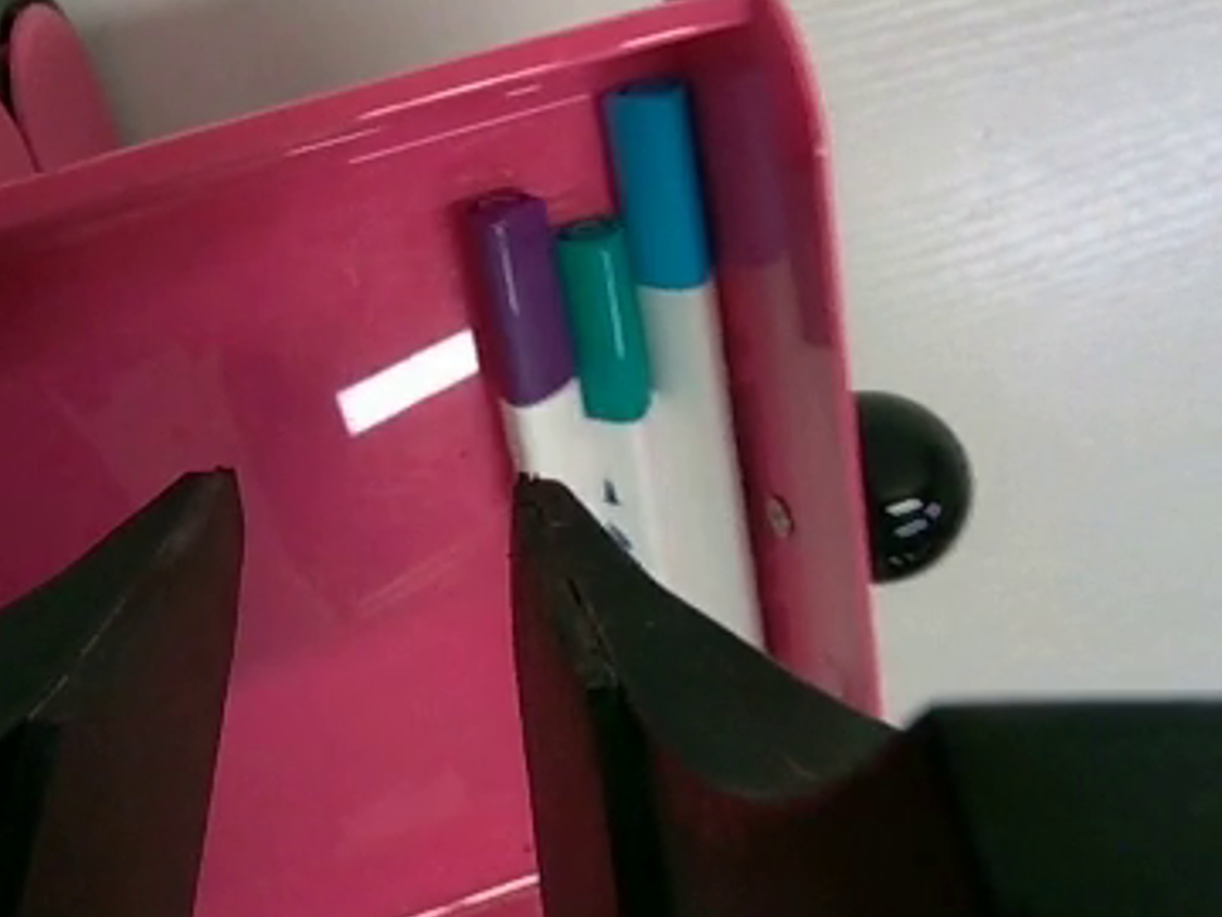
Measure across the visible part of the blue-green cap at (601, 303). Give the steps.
Real size ≈ 3.1 cm
Endpoints: (587, 223), (623, 420)
Apparent size = √((623 − 587)² + (420 − 223)²) = 200 px
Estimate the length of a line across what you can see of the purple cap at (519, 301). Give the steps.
Real size ≈ 3.3 cm
Endpoints: (502, 191), (536, 402)
Apparent size = √((536 − 502)² + (402 − 191)²) = 214 px
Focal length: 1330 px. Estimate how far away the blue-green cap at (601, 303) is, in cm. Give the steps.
Depth = focal length × real size / apparent size = 1330 × 3.1 / 200 = 20.6 cm
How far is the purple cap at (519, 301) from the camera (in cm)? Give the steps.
Depth = focal length × real size / apparent size = 1330 × 3.3 / 214 = 20.5 cm
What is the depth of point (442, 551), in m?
0.22
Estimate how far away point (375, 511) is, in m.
0.21
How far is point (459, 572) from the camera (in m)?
0.22
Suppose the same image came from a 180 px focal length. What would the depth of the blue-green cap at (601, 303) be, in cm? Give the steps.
Depth = focal length × real size / apparent size = 180 × 3.1 / 200 = 2.8 cm
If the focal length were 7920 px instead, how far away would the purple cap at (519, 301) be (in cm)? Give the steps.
Depth = focal length × real size / apparent size = 7920 × 3.3 / 214 = 122.1 cm
